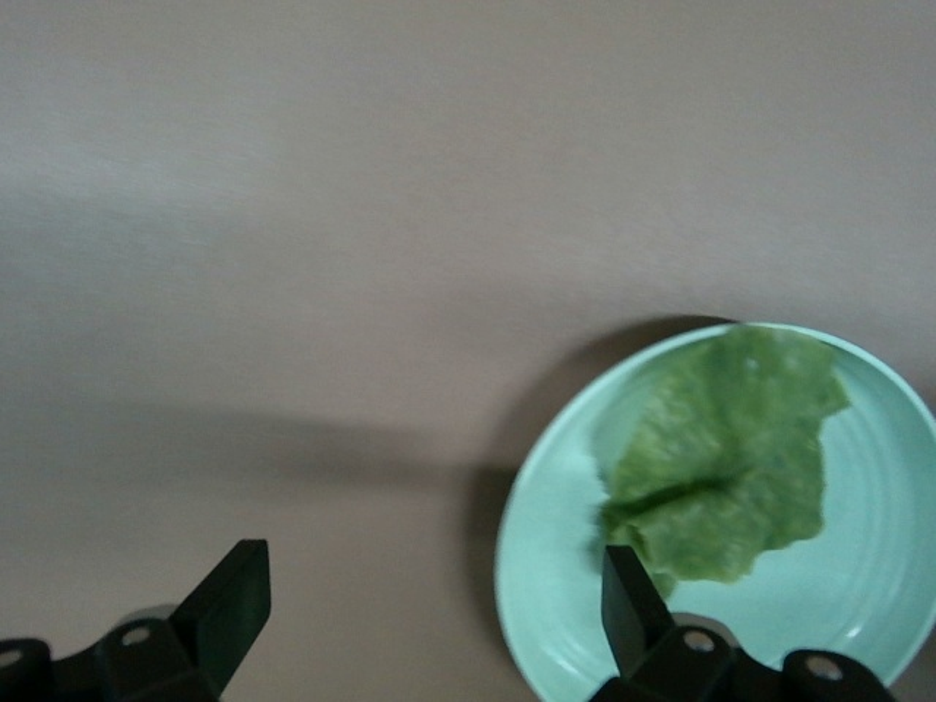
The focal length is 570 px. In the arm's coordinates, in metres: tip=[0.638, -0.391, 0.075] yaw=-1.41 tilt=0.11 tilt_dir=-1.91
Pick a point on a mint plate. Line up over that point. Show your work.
Mint plate: at (865, 571)
Where the gripper would land: (431, 477)
Gap right in the picture ~ 0.194 m
Gap up in the picture ~ -0.050 m
Picture right, in the arm's axes = (cos(yaw), sin(yaw)) = (cos(-1.41), sin(-1.41)) = (0.160, -0.987)
Picture up, in the arm's axes = (-sin(yaw), cos(yaw)) = (0.987, 0.160)
Move = gap right * picture right + gap up * picture up = 0.194 * (0.160, -0.987) + (-0.050) * (0.987, 0.160) = (-0.018, -0.199) m
Target = tip + move = (0.638, -0.391) + (-0.018, -0.199) = (0.620, -0.590) m
Length of the move = sqrt((-0.018)**2 + (-0.199)**2) = 0.200 m
Lined up before moving (within 0.02 m)? 0.200 >= 0.02, so no
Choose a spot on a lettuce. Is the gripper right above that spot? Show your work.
Lettuce: at (726, 455)
Where the gripper would land: (431, 477)
Gap right in the picture ~ 0.118 m
Gap up in the picture ~ 0.011 m
Picture right, in the arm's axes = (cos(yaw), sin(yaw)) = (cos(-1.41), sin(-1.41)) = (0.160, -0.987)
Picture up, in the arm's axes = (-sin(yaw), cos(yaw)) = (0.987, 0.160)
Move = gap right * picture right + gap up * picture up = 0.118 * (0.160, -0.987) + 0.011 * (0.987, 0.160) = (0.030, -0.115) m
Target = tip + move = (0.638, -0.391) + (0.030, -0.115) = (0.668, -0.506) m
Length of the move = sqrt(0.030**2 + (-0.115)**2) = 0.119 m
Lined up (within 0.02 m)? 0.119 >= 0.02, so no
